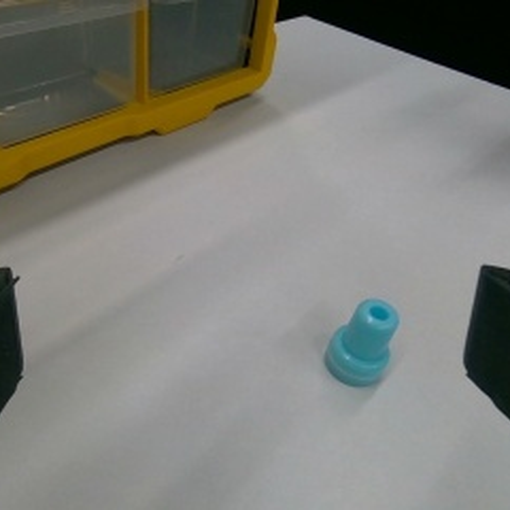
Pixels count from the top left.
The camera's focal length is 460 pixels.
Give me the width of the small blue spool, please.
approx. 0.9in
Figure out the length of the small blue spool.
approx. 1.6in
